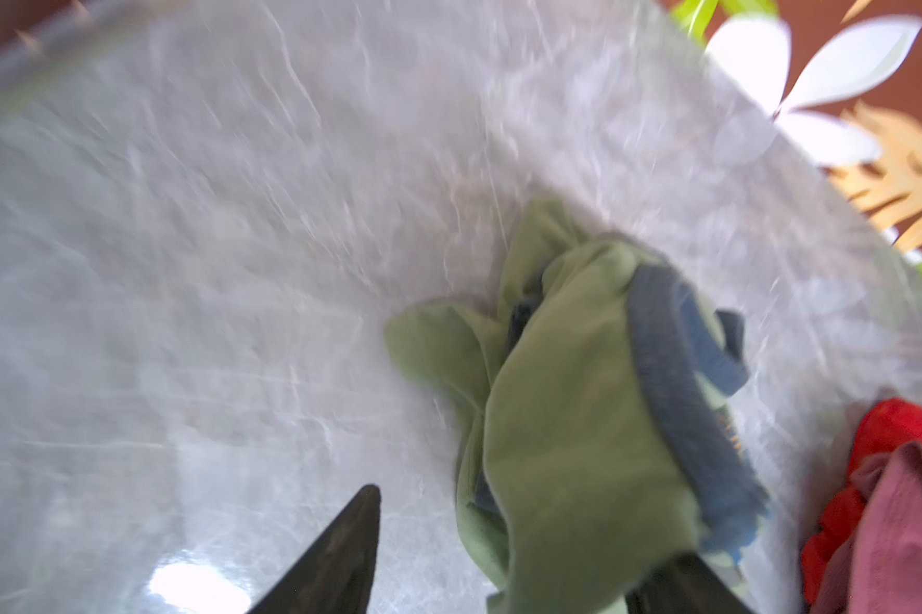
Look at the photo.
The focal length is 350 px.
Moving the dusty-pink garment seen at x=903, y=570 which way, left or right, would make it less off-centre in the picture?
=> left
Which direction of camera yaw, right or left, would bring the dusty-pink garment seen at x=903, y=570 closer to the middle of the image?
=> right
